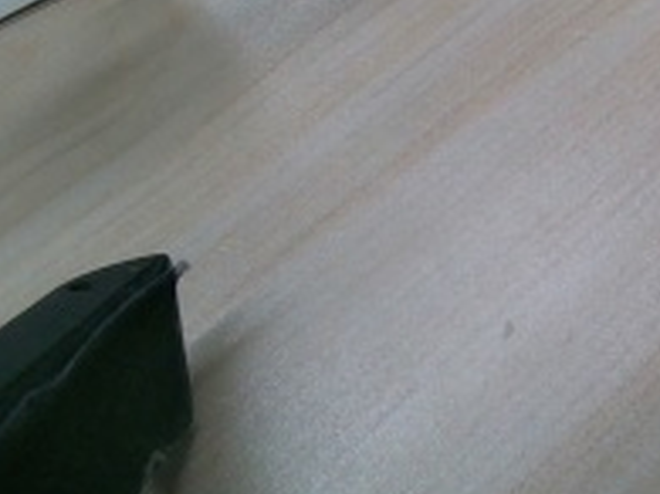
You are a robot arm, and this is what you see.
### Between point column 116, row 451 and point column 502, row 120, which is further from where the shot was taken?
Point column 502, row 120.

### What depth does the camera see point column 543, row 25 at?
0.124 m.

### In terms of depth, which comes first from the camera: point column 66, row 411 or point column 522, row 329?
Point column 66, row 411.

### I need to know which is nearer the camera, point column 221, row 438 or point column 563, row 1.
Point column 221, row 438.

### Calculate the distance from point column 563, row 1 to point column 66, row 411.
0.104 m.

